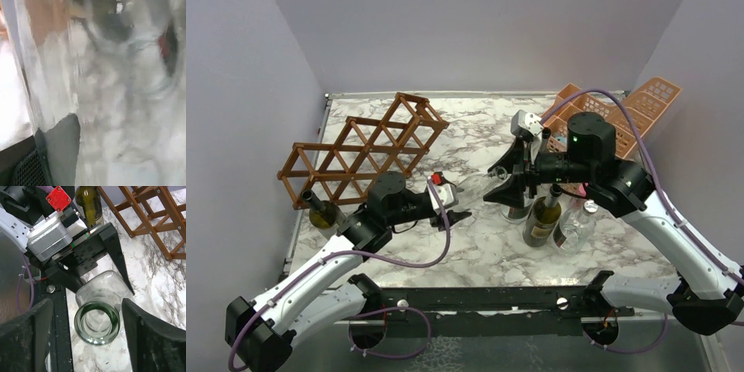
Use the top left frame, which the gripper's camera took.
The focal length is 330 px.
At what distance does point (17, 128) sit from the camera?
1.507 ft

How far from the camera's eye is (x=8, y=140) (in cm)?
45.6

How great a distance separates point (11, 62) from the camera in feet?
1.70

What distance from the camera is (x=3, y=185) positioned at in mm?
78
